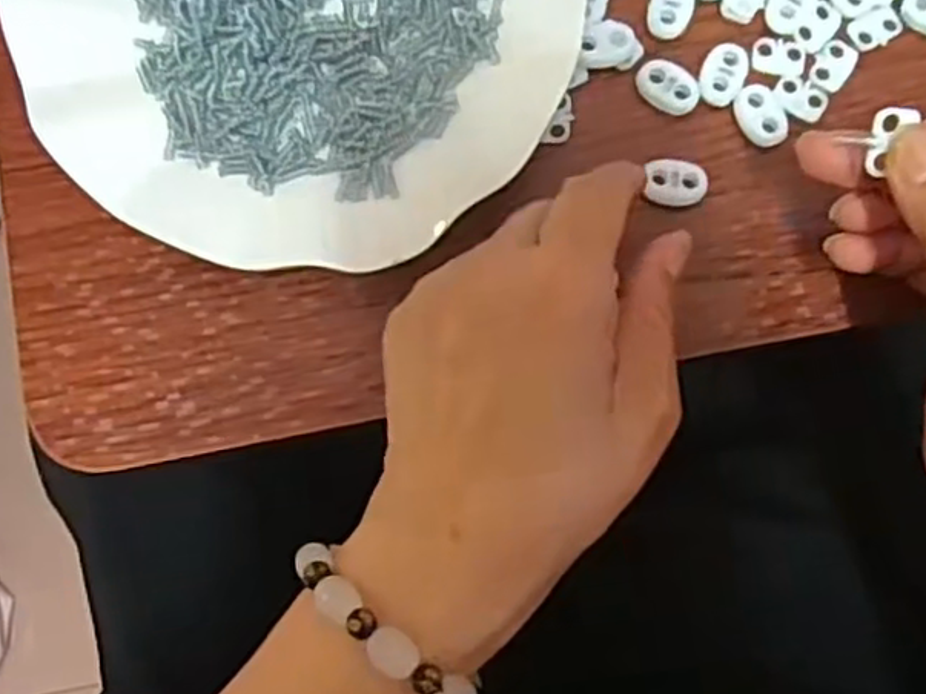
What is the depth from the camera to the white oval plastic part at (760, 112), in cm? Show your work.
Edge pixels: (744, 87), (777, 146)
Real size across the view ~ 2.3 cm
Size in the image = sqrt((777 - 744)**2 + (146 - 87)**2) = 68 px
Focal length ~ 960 px
Distance = focal length * real size / size in the image = 960 * 2.3 / 68 = 32.5 cm
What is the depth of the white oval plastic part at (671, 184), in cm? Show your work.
Edge pixels: (644, 184), (708, 184)
Real size across the view ~ 2.2 cm
Size in the image = 708 - 644 = 64 px
Distance = focal length * real size / size in the image = 960 * 2.2 / 64 = 33.0 cm
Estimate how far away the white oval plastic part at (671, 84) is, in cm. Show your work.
Edge pixels: (635, 86), (699, 86)
Real size across the view ~ 2.2 cm
Size in the image = 699 - 635 = 64 px
Distance = focal length * real size / size in the image = 960 * 2.2 / 64 = 33.0 cm
